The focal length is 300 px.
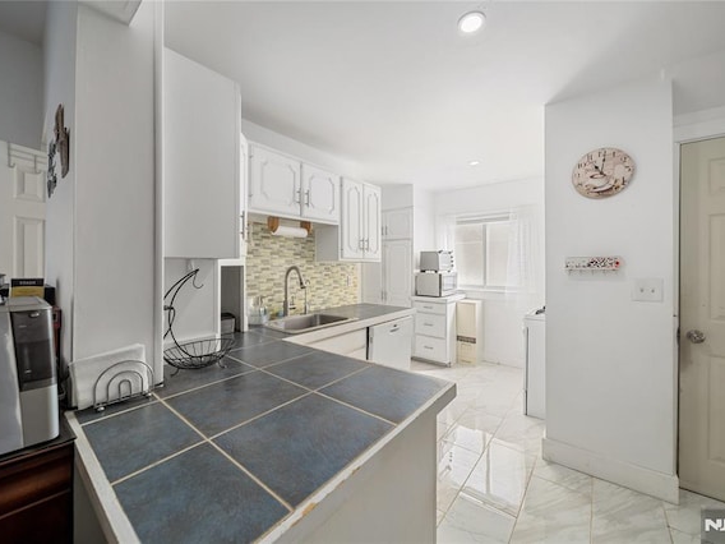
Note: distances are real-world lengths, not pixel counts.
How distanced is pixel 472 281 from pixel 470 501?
123 inches

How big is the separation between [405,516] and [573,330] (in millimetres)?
1660

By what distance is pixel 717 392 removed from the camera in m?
1.67

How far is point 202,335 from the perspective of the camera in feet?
5.45

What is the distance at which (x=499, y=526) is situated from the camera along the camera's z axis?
1518 millimetres

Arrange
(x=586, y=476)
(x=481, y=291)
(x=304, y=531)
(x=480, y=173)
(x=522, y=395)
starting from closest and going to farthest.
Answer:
(x=304, y=531) → (x=586, y=476) → (x=522, y=395) → (x=480, y=173) → (x=481, y=291)

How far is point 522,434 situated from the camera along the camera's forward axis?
2363 mm

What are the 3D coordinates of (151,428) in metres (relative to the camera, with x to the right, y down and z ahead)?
(-0.55, 0.41, 0.80)

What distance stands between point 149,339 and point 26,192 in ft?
3.96

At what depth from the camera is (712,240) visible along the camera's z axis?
1694mm

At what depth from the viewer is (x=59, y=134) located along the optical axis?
111 centimetres

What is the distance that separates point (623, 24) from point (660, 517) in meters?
2.50

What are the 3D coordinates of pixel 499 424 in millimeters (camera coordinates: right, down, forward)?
(1193, 1314, 2530)

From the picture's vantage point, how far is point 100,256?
0.96m

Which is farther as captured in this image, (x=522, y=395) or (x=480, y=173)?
(x=480, y=173)

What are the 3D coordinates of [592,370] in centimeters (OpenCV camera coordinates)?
(148, 63, 185)

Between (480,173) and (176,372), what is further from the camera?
(480,173)

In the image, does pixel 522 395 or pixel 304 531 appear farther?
pixel 522 395

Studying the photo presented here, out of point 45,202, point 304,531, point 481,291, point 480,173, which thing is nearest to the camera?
point 304,531

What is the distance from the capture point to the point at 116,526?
0.49m

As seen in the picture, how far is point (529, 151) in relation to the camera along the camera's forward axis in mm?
2890

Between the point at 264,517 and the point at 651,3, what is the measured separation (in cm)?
221

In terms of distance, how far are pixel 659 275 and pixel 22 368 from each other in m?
2.66
